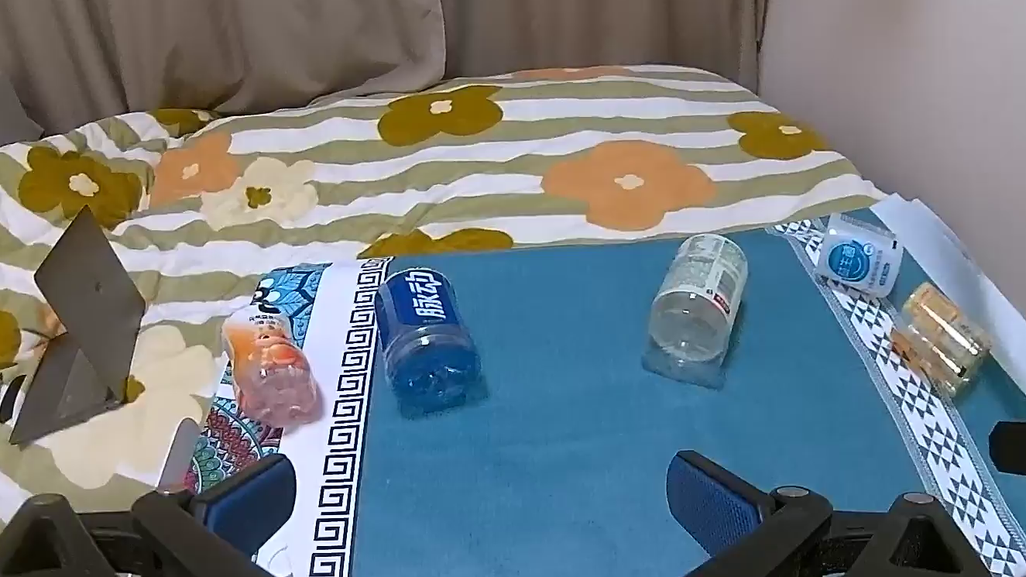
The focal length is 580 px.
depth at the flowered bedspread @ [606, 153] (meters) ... 0.979
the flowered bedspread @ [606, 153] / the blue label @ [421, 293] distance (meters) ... 0.700
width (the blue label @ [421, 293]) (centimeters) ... 4.2
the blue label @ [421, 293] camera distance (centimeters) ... 39.7
